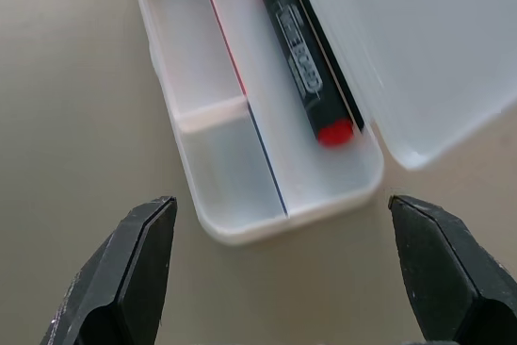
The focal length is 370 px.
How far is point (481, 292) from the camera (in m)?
0.07
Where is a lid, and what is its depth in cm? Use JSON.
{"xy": [441, 44], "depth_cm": 12.9}
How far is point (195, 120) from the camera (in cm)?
18.2
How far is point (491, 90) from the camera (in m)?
0.11
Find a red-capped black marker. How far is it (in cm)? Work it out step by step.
Location: (321, 98)
Edges: (287, 57), (319, 44)
Apparent size = √((319 - 287)² + (57 - 44)²) = 35 px
True size ≈ 1.7 cm
Distance = focal length · true size / apparent size = 370 · 1.7 / 35 = 18.0 cm
